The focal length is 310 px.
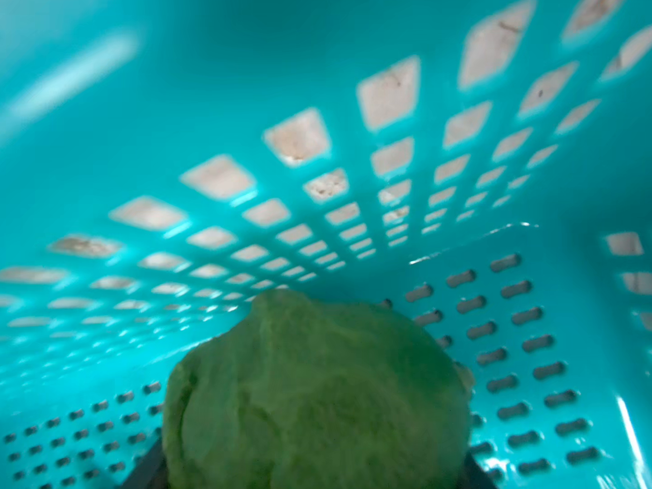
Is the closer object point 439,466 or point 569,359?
point 439,466

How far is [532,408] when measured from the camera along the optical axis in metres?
0.110

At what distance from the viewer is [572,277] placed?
10.7cm

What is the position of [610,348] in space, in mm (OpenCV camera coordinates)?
(91, 31, 105)

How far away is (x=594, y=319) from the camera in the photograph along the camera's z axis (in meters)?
0.106

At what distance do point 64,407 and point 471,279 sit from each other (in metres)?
0.190

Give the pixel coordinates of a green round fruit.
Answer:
[313,396]

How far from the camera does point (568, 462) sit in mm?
109

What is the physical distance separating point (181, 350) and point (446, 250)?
0.113 m

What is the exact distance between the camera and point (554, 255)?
10.7cm

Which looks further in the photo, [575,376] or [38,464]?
[38,464]

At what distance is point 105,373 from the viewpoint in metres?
0.130

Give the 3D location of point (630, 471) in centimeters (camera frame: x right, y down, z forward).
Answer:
(9.8, 6.8, 10.6)

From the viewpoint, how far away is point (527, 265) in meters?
0.109

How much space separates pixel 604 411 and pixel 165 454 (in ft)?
0.436

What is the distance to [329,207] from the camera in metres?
0.060

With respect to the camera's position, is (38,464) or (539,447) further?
(38,464)

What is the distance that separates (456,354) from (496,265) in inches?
1.29
